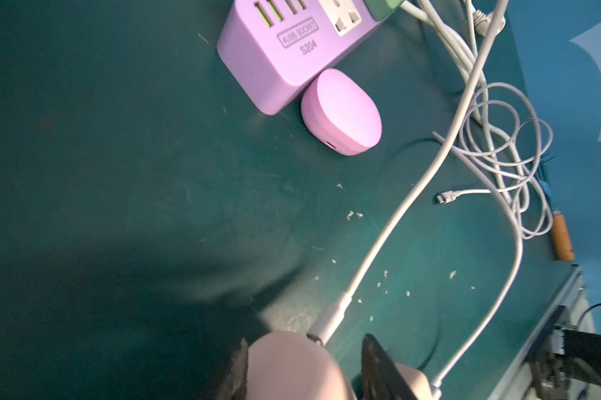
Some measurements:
Question: teleop check: sideways distance from claw to the loose connector seen at (444, 197)? Report lengths in millimeters. No need to be exact. Positive means left.
Answer: -144

Question: What's the approach-axis offset to the purple power strip seen at (281, 53) from the fingertips? Report lengths in millimeters. No need to be exact.
Answer: 78

Question: The purple power strip seen at (281, 53) relative to the end effector axis, up/down, as seen from the wrist camera? Report lengths in millimeters. No need to be exact. Count down as positive.
Answer: -97

Question: Does reaching the purple power strip seen at (281, 53) mean moving the hand left or right?
Answer: left

Question: how far in front of the tool tip is the loose connector seen at (444, 197), along the approach
Report lengths in millimeters. No need to be exact.
Answer: 160

Question: Give the distance from the end effector fingertips to the pink adapter seen at (293, 365). Report lengths in millimeters. No need to be exact.
Answer: 10

